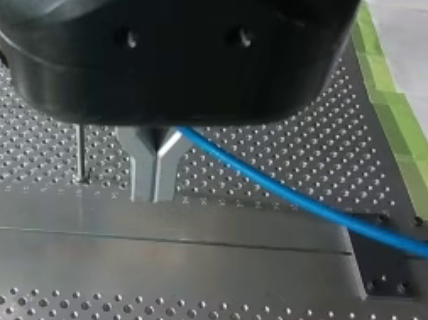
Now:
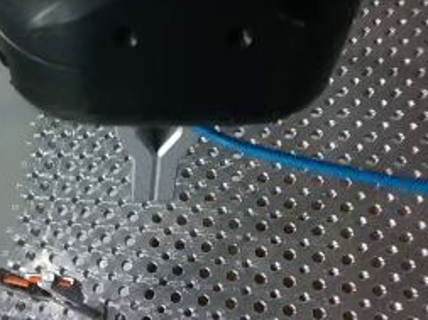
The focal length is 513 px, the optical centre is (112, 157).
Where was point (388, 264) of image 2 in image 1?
out of view
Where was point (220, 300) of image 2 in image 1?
out of view
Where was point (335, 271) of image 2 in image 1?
out of view
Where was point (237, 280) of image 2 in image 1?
out of view
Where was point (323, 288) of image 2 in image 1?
out of view
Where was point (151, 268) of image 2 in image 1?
out of view
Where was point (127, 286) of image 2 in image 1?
out of view
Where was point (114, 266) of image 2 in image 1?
out of view
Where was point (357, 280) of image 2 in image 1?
out of view
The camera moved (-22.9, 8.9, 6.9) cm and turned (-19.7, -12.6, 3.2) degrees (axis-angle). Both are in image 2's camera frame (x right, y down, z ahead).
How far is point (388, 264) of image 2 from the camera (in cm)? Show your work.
Match in image 1: out of view, so can't triangulate
Estimated depth ≈ 36.8 cm
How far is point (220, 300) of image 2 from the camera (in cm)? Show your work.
Match in image 1: out of view, so can't triangulate
Estimated depth ≈ 37.9 cm
